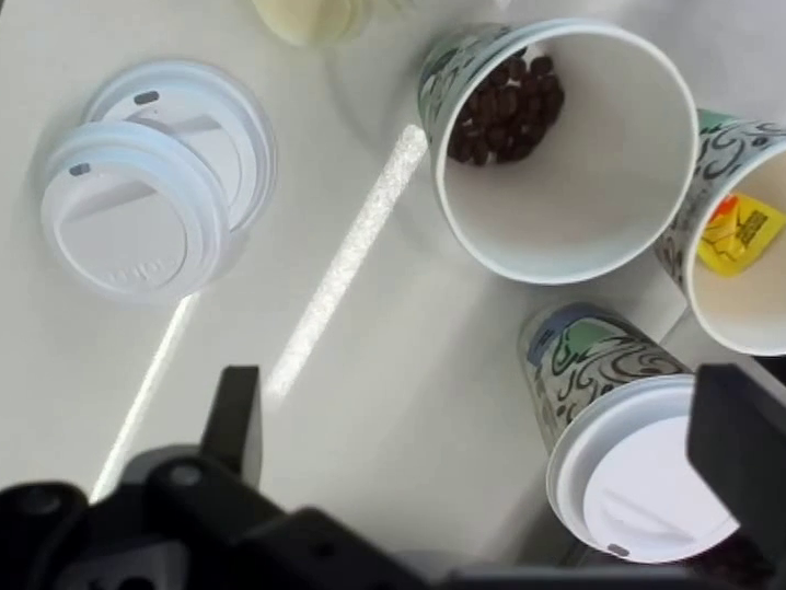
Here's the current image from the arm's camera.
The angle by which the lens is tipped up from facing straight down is 27 deg.
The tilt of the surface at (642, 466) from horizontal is 1 deg.
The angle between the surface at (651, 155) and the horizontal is 86 deg.
